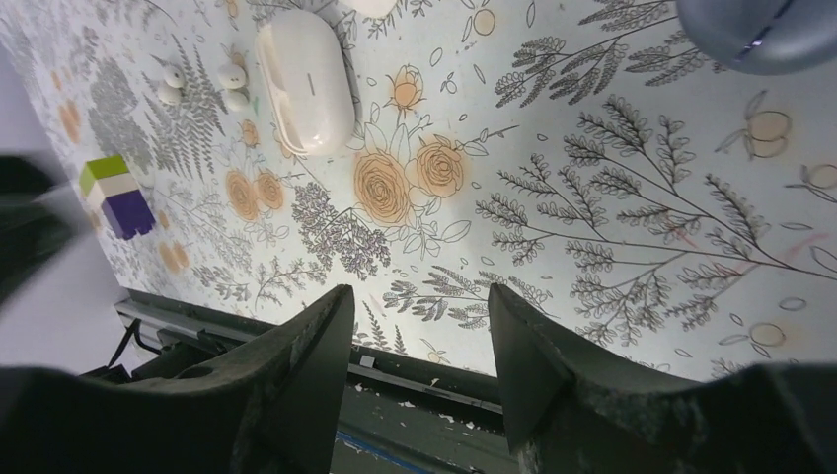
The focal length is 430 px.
Q1. Would lining up on the charging case at x=297, y=46 mean heading right?
A1. Nope.

Q2. depth of the charging case at x=297, y=46
A2. 19.9 cm.

